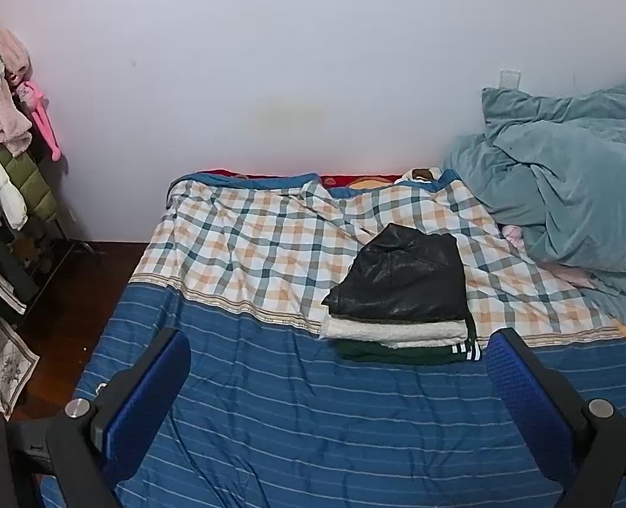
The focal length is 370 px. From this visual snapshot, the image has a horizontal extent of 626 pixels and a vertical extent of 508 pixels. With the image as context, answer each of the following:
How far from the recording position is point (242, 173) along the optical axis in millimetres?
1619

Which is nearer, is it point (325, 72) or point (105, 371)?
point (105, 371)

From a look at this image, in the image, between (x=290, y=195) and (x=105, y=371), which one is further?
(x=290, y=195)

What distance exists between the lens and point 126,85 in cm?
135.9

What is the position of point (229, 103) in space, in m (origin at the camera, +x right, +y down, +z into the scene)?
(-0.351, -0.613, 1.389)

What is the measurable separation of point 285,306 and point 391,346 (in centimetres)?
35.3

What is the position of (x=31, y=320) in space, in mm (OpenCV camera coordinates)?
(-1727, 444, 1725)

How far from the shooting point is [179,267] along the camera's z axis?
1.196m

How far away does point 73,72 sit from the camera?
1314 millimetres

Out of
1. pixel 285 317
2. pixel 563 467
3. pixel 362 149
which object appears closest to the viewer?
pixel 563 467

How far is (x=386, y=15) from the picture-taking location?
1075mm

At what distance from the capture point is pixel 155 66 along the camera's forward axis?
1.291m

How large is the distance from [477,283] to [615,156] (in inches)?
23.14

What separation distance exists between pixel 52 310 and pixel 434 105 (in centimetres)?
231.3

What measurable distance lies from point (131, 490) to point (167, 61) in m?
1.498

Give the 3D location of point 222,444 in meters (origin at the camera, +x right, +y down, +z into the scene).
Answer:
(-0.220, 0.459, 0.772)

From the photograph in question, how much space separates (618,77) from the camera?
0.991 metres

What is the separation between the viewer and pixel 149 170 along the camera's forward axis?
166.2 centimetres

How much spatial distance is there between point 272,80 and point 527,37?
1014 millimetres

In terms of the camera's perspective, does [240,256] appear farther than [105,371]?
Yes

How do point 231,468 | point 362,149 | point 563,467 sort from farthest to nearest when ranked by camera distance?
point 362,149
point 231,468
point 563,467

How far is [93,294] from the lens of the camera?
1859mm

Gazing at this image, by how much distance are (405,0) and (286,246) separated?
3.221ft
